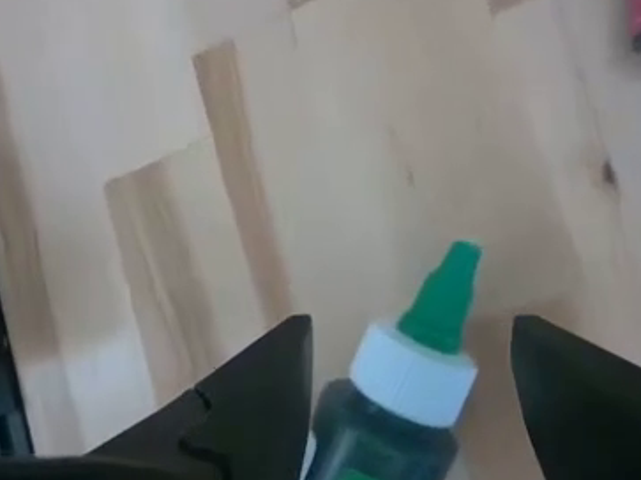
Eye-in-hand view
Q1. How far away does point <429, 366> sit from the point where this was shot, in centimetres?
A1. Depth: 12.1 cm.

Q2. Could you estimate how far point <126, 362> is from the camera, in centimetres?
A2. It's 18.6 cm away.

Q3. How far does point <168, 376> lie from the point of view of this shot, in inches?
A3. 7.1 in, roughly.

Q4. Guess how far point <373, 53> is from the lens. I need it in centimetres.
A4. The depth is 15.7 cm.

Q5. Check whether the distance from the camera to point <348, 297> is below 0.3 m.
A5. Yes.

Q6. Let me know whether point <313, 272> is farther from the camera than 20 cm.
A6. No.

